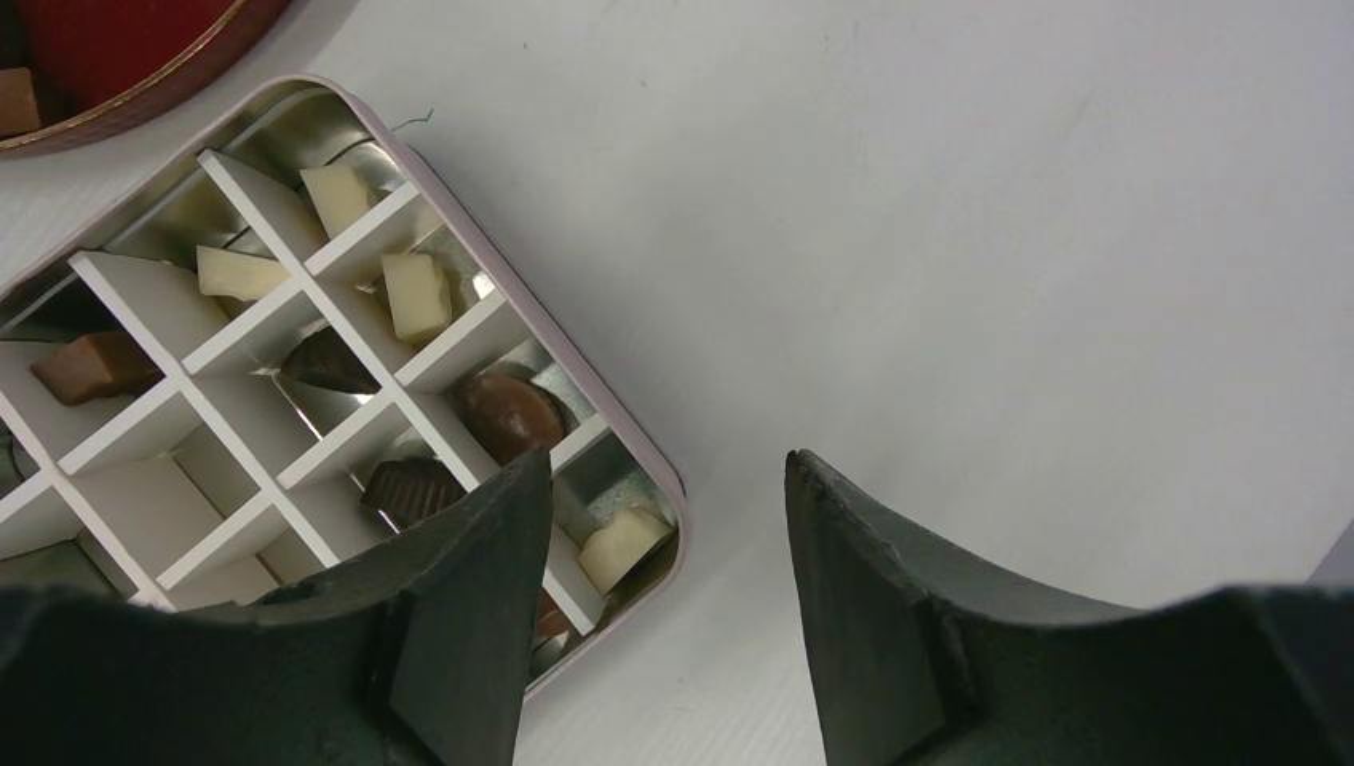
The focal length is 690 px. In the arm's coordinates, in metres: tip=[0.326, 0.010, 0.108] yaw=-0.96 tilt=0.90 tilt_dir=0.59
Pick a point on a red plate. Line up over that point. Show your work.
Red plate: at (128, 55)
Where the gripper would land: (660, 436)
Gap right in the picture: about -0.188 m
Gap up in the picture: about 0.134 m
Picture right, in the arm's axes = (cos(yaw), sin(yaw)) = (cos(-0.96), sin(-0.96)) = (0.574, -0.819)
Picture up, in the arm's axes = (-sin(yaw), cos(yaw)) = (0.819, 0.574)
Move = gap right * picture right + gap up * picture up = -0.188 * (0.574, -0.819) + 0.134 * (0.819, 0.574) = (0.002, 0.231) m
Target = tip + move = (0.326, 0.010) + (0.002, 0.231) = (0.328, 0.241) m
Distance to move = sqrt(0.002^2 + 0.231^2) = 0.231 m
Lined up before moving (within 0.02 m)? 0.231 >= 0.02, so no
